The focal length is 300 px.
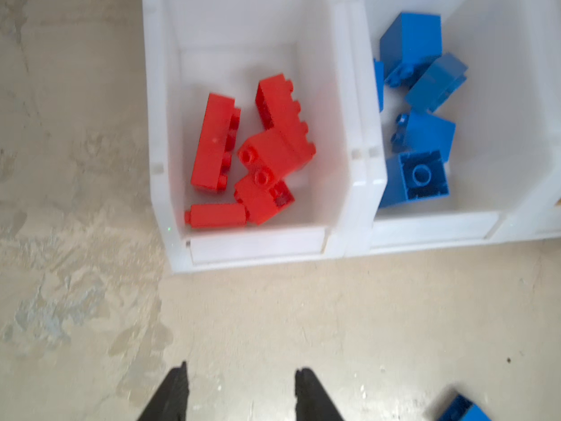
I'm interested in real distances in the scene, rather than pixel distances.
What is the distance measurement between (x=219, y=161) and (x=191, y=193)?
0.04m

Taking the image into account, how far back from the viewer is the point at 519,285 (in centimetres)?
27.0

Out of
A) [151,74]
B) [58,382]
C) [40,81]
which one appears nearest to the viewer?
[151,74]

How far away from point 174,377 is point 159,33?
0.540 feet

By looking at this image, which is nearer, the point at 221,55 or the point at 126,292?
the point at 126,292

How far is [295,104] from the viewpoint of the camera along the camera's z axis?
22.3 cm

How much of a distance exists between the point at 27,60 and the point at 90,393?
252mm

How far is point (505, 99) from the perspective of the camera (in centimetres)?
22.1

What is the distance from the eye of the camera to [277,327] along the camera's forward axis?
235 millimetres

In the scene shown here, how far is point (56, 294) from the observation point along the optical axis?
0.687ft

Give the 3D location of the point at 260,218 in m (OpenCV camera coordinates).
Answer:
(-0.015, 0.005, 0.203)

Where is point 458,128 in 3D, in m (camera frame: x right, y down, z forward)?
(0.139, -0.061, 0.261)

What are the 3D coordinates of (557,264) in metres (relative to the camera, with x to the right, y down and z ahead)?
(0.225, 0.042, 0.278)

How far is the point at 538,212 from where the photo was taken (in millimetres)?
220

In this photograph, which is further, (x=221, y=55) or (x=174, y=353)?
(x=221, y=55)

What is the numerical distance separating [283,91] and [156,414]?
0.20m

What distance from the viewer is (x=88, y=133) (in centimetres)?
22.7

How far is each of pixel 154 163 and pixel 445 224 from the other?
0.628ft

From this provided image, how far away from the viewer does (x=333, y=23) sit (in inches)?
7.27

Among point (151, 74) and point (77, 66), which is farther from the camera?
point (77, 66)

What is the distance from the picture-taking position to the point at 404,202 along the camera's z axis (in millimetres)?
218

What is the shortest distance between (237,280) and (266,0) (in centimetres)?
19.2

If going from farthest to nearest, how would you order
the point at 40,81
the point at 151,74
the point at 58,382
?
the point at 40,81
the point at 58,382
the point at 151,74
